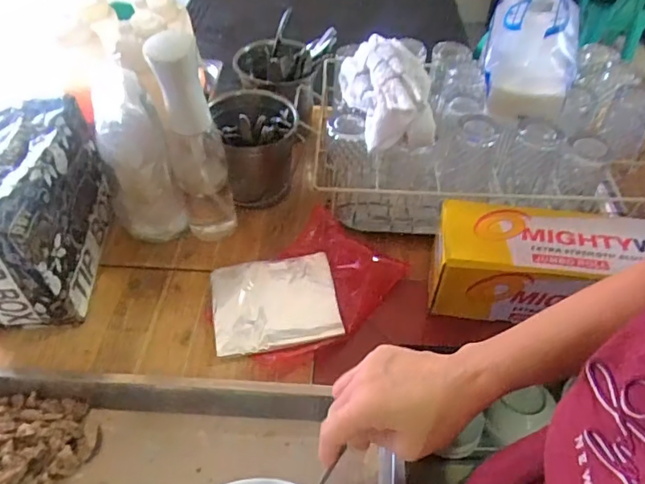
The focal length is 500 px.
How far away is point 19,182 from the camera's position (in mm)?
538

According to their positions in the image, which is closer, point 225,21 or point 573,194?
point 573,194

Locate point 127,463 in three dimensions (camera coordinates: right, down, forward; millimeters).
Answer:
(-197, 225, 520)

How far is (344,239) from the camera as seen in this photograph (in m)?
0.692

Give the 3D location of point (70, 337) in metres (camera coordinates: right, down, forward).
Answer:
(-0.301, 0.114, 0.617)

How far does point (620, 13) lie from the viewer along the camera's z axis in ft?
6.864

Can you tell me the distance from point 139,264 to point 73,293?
98mm

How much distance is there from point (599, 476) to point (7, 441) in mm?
522

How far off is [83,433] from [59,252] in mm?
197

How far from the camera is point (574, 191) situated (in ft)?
2.177

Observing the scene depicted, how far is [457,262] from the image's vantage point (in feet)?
1.796

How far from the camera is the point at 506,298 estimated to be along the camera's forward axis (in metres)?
0.595

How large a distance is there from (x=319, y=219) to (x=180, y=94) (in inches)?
9.69

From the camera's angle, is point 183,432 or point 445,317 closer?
point 183,432

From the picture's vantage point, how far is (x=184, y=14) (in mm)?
813

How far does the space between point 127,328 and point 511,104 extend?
56.8cm

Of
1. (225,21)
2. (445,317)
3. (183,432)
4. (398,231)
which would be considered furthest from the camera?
(225,21)

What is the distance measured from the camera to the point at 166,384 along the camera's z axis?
0.532m

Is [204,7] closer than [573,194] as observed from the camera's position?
No

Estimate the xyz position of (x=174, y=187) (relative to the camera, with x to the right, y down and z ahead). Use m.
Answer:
(-0.192, -0.071, 0.664)

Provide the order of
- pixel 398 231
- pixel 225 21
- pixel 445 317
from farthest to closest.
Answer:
pixel 225 21 > pixel 398 231 > pixel 445 317

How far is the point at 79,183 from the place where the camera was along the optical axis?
2.134ft

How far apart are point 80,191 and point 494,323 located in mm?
553
